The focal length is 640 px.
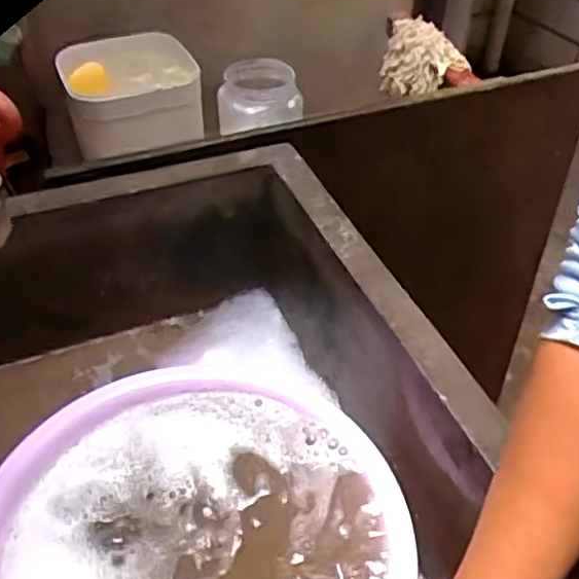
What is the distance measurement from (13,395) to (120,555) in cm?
30.4

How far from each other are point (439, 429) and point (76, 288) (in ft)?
1.482

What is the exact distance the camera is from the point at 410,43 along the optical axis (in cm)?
118.9

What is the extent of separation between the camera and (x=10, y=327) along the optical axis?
754 millimetres

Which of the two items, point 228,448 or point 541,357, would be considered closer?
point 541,357

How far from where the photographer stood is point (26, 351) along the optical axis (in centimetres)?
77.6

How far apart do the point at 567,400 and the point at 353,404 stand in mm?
352

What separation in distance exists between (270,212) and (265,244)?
0.044m

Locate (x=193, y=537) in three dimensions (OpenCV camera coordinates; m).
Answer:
(-0.079, 0.204, 0.528)

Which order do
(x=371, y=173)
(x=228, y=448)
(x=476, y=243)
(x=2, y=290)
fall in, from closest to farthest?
(x=228, y=448), (x=2, y=290), (x=371, y=173), (x=476, y=243)

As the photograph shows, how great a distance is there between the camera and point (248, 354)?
784 millimetres

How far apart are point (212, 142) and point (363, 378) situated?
1.166ft

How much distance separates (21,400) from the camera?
73.8 cm

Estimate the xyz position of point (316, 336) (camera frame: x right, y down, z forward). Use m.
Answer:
(0.030, 0.054, 0.725)

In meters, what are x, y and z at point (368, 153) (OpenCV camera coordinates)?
(0.110, -0.189, 0.888)

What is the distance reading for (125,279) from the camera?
75.5 centimetres

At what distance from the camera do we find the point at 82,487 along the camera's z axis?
560mm

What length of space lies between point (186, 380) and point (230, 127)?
37.6cm

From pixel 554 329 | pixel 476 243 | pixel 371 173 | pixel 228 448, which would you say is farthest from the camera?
pixel 476 243

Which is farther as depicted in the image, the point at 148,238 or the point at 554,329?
the point at 148,238

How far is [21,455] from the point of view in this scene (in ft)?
1.856

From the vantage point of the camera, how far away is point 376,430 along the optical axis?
62.0 centimetres

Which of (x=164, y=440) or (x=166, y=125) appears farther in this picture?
(x=166, y=125)
